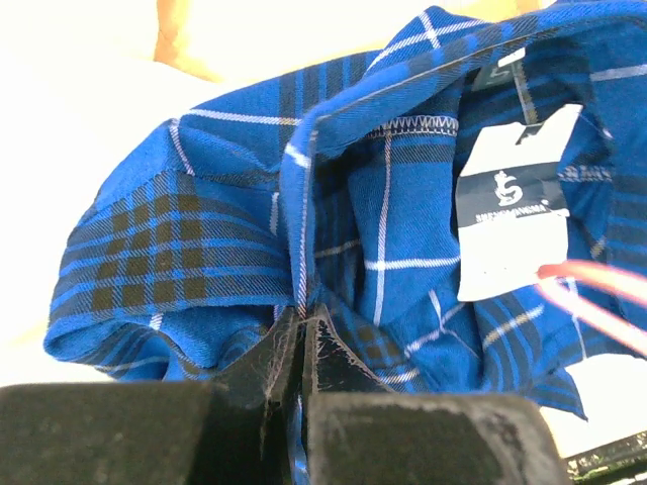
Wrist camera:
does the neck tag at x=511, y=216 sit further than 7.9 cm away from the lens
Yes.
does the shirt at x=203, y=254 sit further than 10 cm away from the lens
Yes.
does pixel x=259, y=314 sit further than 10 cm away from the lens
Yes.
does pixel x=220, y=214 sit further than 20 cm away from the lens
No.
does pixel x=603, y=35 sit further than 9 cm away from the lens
Yes.
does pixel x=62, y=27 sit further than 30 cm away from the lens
No.
